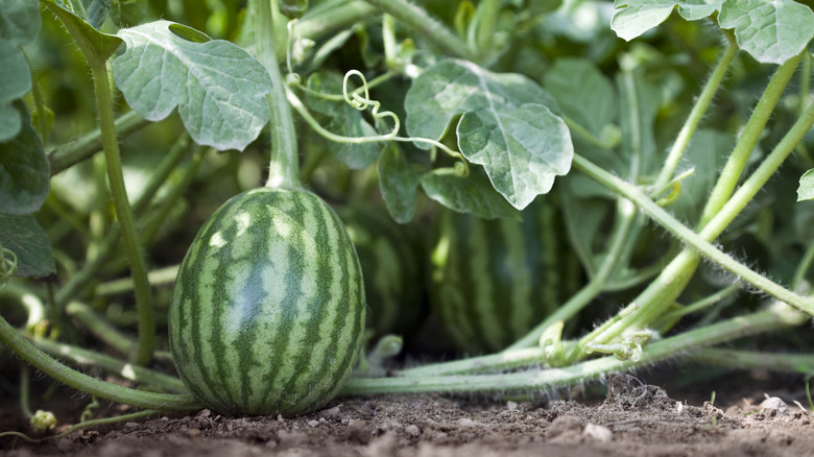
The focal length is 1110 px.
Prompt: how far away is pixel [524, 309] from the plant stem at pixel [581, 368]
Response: That's roughly 13.9 cm.

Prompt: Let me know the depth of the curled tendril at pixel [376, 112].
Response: It's 66.3 cm away.

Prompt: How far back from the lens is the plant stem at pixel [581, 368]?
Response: It's 66.7 cm away.

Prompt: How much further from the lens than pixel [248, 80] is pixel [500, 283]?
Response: It's 20.0 cm deeper.

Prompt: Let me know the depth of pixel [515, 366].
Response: It's 69.2 cm away.

